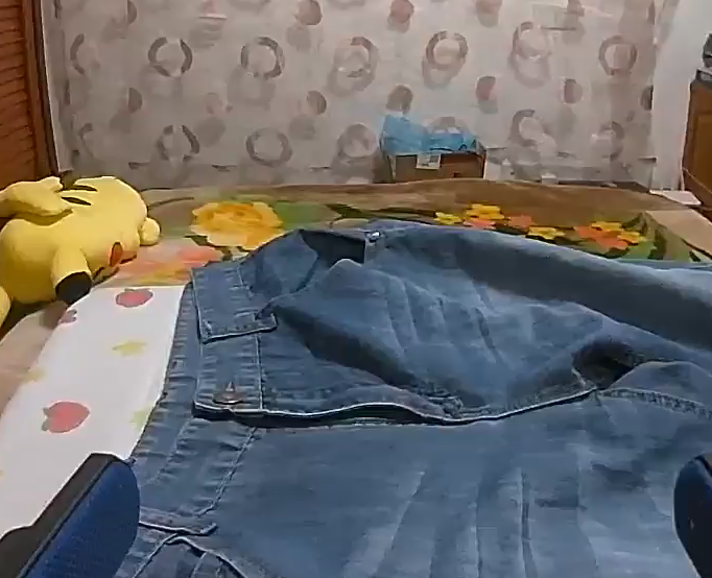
Q: Straight-line distance, the jeans at (473, 471) to the spot at pixel (229, 555)? (Unit: feet)
A: 0.5 ft
Q: how far away is the jeans at (473, 471) from the camera in this shot
(Unit: feet)
A: 1.1 ft
Q: How far away does the spot at pixel (711, 128) sit from the point where this was shot? (Unit: feet)
A: 6.6 ft
Q: From where this photo was taken, how far away is the spot at pixel (399, 109)? (Unit: feet)
A: 7.1 ft
